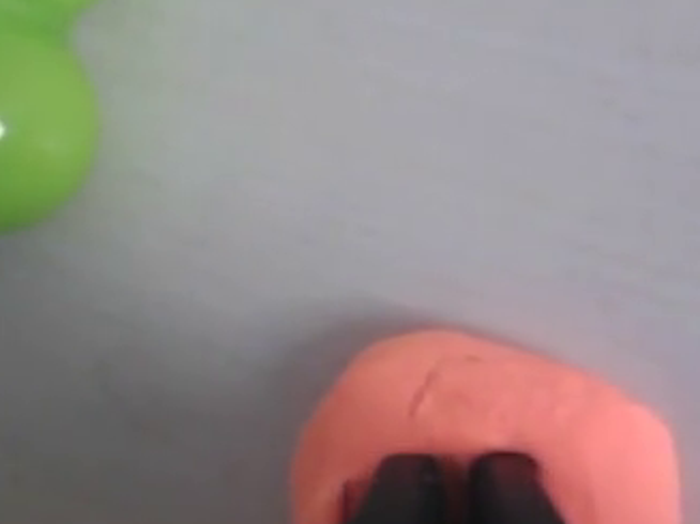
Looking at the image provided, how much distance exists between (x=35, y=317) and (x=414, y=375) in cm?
6.5

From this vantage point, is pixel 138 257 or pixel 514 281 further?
pixel 138 257

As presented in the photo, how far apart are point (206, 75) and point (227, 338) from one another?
0.124 feet

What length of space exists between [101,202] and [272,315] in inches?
1.27

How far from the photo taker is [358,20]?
0.475 feet

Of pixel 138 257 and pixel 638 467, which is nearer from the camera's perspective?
pixel 638 467

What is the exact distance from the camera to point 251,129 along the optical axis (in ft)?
0.494

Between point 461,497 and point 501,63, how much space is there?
0.057 m

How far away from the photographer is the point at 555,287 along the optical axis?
0.134m

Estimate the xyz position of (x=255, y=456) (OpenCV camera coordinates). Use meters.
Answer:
(-0.013, 0.027, 0.149)

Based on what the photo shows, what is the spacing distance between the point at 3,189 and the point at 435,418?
0.211 feet

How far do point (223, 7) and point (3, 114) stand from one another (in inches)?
1.34

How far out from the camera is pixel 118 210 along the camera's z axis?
0.158 meters

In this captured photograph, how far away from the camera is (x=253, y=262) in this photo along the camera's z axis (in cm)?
15.0

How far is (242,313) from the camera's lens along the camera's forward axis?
15.0 cm

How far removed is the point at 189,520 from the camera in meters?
0.152

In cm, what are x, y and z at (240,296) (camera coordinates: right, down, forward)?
(-1.5, 0.5, 15.0)

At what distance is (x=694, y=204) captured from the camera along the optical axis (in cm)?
12.7

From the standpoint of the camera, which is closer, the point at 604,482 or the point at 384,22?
the point at 604,482

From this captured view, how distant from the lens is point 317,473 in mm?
128

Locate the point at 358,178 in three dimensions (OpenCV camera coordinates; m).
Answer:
(0.001, -0.011, 0.144)
